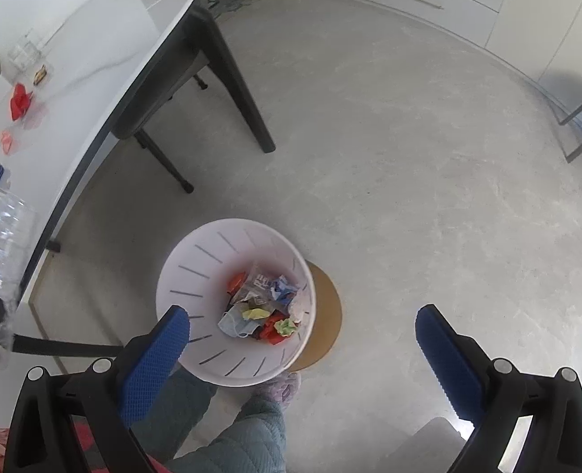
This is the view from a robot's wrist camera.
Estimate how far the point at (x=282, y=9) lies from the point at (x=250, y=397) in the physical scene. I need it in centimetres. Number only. 212.1
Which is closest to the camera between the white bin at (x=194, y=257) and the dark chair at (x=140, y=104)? white bin
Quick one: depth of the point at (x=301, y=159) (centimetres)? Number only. 102.4
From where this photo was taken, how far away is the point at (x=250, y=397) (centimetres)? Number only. 75.1
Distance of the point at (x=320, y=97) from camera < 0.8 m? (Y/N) N
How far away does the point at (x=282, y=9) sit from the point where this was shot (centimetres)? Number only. 139.0
